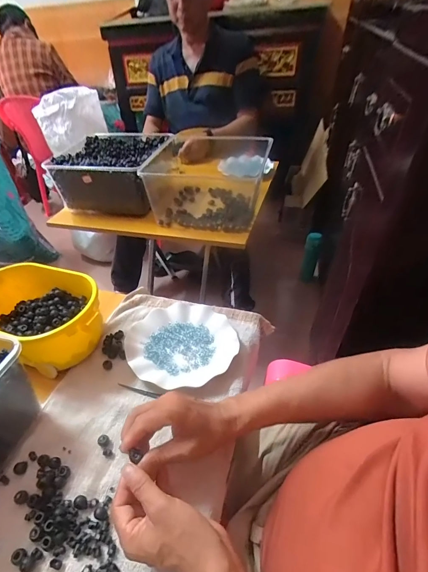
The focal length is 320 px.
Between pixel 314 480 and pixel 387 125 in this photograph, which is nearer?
pixel 314 480

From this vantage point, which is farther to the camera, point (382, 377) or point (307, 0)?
point (307, 0)

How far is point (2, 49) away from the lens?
1.70 meters

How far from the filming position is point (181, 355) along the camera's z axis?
20.22 inches

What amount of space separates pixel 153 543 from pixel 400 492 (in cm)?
21.9

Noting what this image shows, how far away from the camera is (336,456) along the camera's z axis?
0.32 m

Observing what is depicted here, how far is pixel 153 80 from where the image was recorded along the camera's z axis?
1.43 metres

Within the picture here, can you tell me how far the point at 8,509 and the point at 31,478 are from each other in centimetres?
4.0

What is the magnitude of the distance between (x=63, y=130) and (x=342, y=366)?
137.2 cm

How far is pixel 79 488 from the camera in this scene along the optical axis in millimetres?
349

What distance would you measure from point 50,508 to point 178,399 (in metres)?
0.20

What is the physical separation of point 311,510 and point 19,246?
1.67 meters

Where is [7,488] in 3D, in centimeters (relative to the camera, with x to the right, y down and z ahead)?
(-26.4, 26.0, 34.4)

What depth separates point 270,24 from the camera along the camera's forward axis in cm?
149.9

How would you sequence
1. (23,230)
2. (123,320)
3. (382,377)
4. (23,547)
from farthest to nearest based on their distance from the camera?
1. (23,230)
2. (123,320)
3. (382,377)
4. (23,547)

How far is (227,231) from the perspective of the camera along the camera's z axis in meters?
0.88

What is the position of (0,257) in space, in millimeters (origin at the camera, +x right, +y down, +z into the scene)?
(-1080, -123, 1547)

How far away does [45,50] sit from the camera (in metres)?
1.70

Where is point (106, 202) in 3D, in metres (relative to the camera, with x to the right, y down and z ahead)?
(-0.320, -0.227, 0.953)

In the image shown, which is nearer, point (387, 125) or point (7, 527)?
point (7, 527)

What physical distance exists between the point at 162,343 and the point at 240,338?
140 mm

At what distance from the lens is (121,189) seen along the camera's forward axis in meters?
0.90

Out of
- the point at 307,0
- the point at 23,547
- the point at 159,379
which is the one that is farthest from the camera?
the point at 307,0
